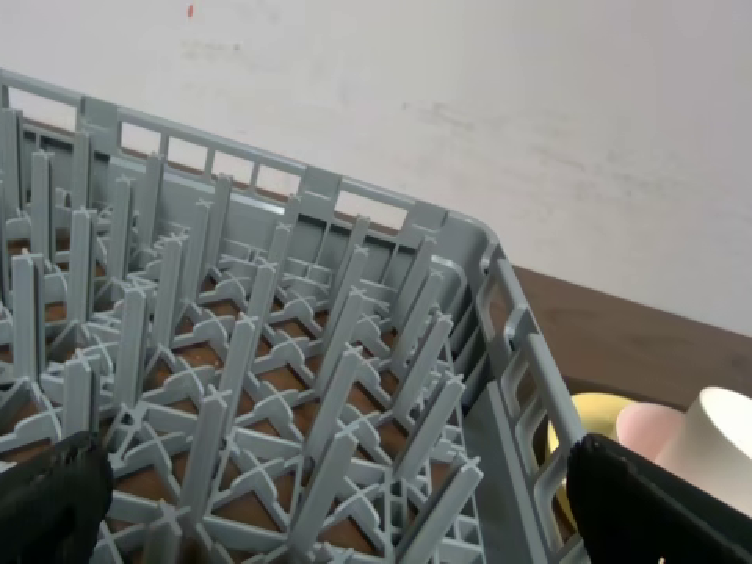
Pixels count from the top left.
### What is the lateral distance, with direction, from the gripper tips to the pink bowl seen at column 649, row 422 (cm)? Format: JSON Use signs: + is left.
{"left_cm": -23.2}

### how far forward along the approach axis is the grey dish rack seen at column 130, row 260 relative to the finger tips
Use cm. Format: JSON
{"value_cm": 30.5}

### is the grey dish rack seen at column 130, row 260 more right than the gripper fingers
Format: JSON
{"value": false}

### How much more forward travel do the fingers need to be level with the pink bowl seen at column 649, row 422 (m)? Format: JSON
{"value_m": 0.218}

